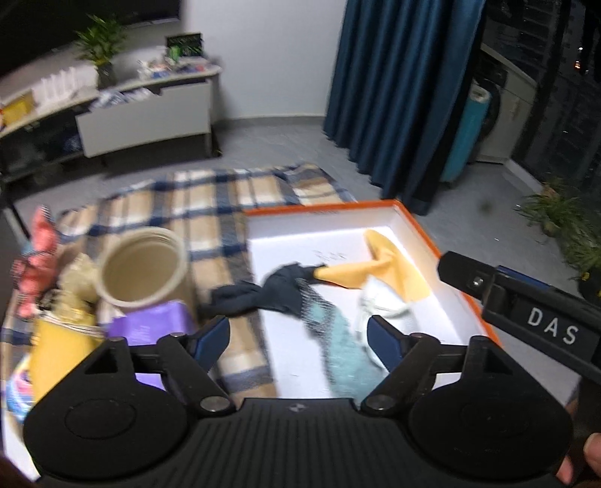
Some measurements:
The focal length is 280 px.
Q1. Which one's nearer, the box seen at (421, 235) or the blanket seen at (210, 199)?
A1. That's the box.

Q2. Determine whether the sock seen at (344, 353) is positioned farther from the camera than the surface at (428, 278).
A2. no

Q3. What's the z-distance of the surface at (334, 128) from the camera?
A3. 152.2 centimetres.

Q4. I'd like to know which is nearer the camera: the surface at (407, 219) or the surface at (236, 199).
A4. That's the surface at (407, 219).

Q5. Is the camera more than 50 centimetres away from the surface at (173, 118)?
A5. yes

Q6. I'd like the distance from the camera to the surface at (214, 243).
A6. It's about 37.1 centimetres away.

Q7. The surface at (425, 278) — depth?
A7. 34.8 centimetres or so.

